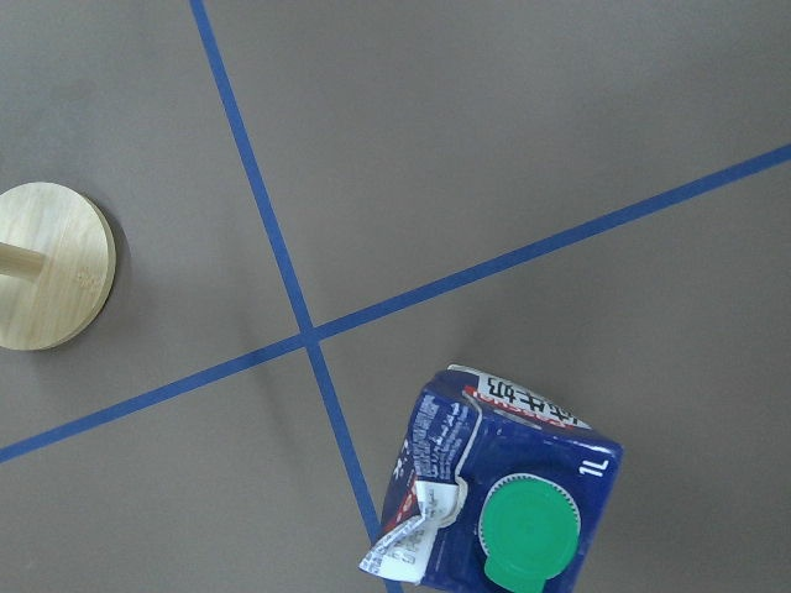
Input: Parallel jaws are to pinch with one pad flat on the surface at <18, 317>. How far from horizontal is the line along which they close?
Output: Roughly 88 deg
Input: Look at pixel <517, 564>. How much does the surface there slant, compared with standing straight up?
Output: Roughly 82 deg
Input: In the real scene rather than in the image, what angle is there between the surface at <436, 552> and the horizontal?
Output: Roughly 28 deg
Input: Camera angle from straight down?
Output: Roughly 10 deg
